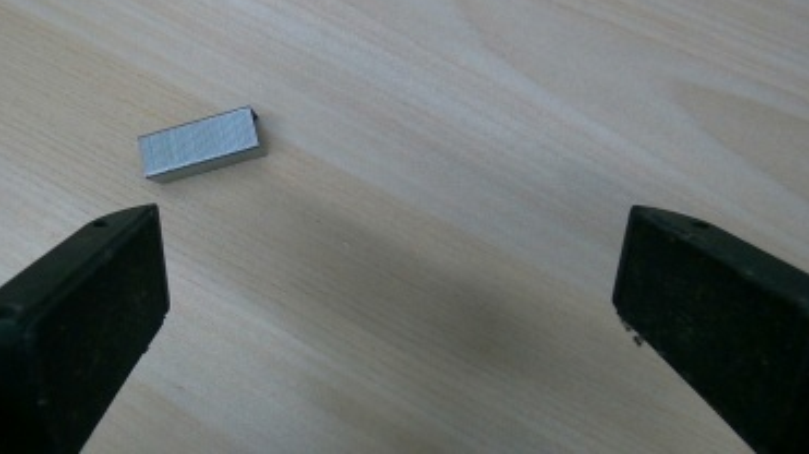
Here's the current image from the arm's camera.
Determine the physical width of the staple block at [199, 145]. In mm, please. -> 14 millimeters
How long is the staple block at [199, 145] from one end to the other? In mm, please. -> 34 millimeters
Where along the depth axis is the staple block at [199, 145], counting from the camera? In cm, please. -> 13.2 centimeters
